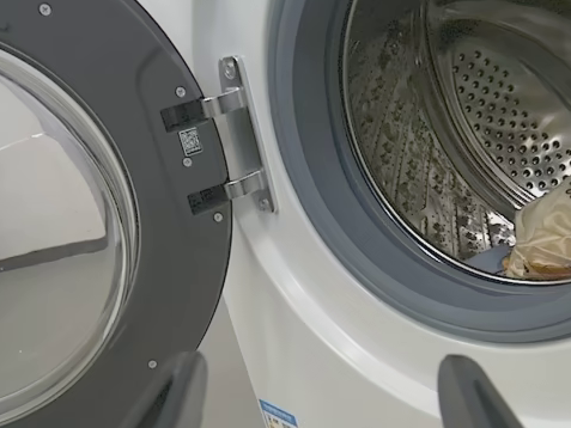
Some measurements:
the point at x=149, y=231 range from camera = 478 millimetres
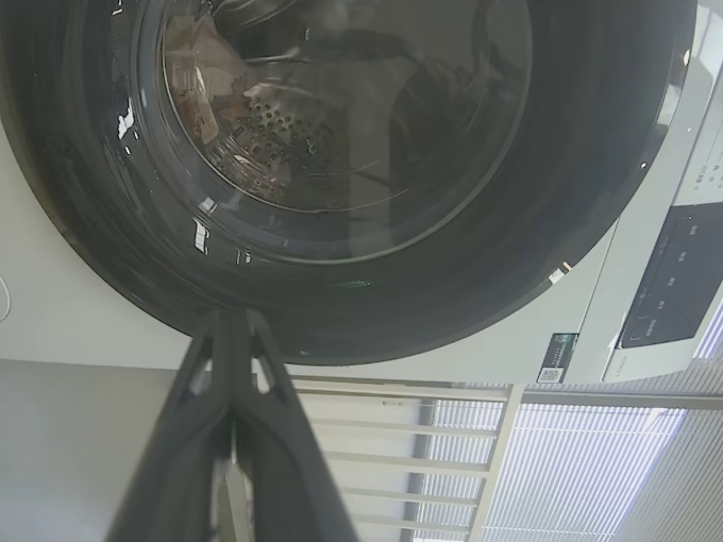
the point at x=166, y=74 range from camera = 382 millimetres
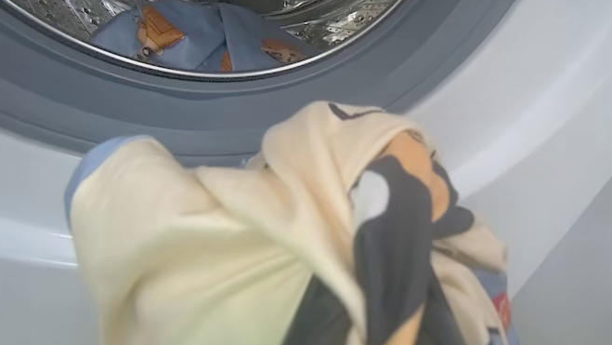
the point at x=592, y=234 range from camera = 659 millimetres
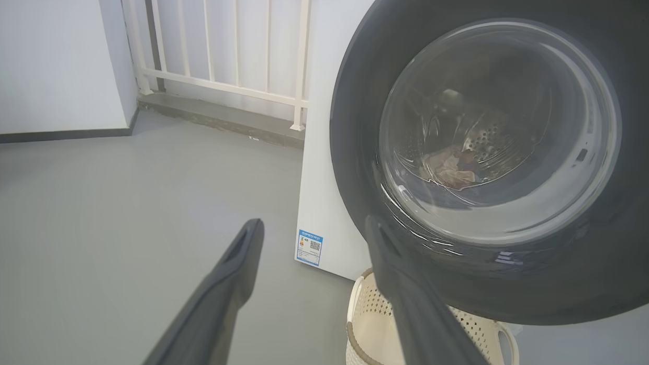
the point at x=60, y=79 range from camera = 1086 millimetres
